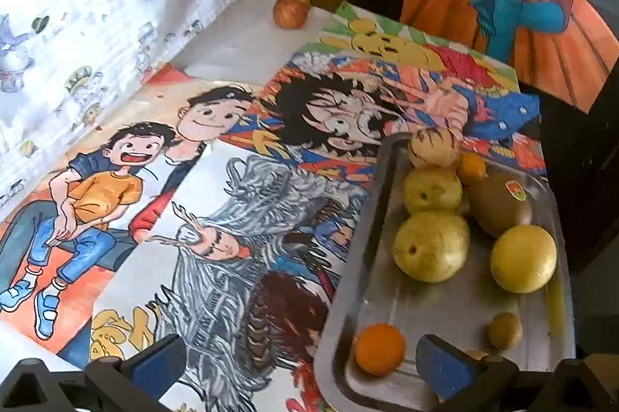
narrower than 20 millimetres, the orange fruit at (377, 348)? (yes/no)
no
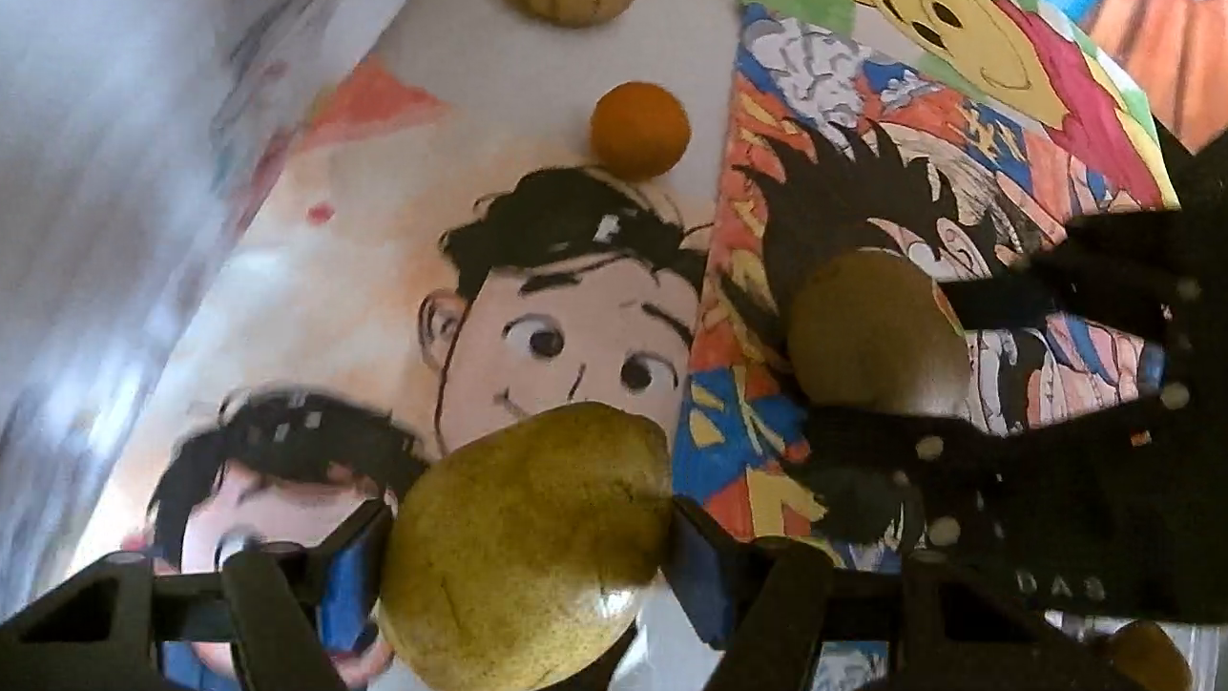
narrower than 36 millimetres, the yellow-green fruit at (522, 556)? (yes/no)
no
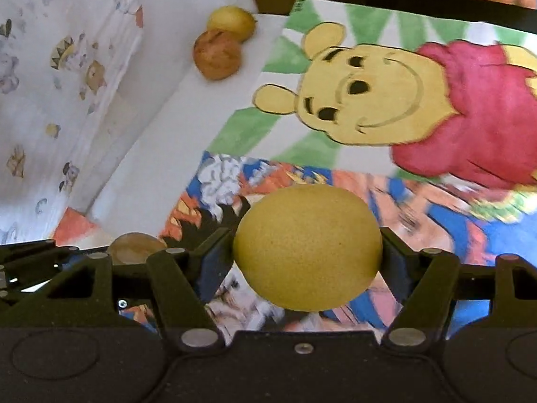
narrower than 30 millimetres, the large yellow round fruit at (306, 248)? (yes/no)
no
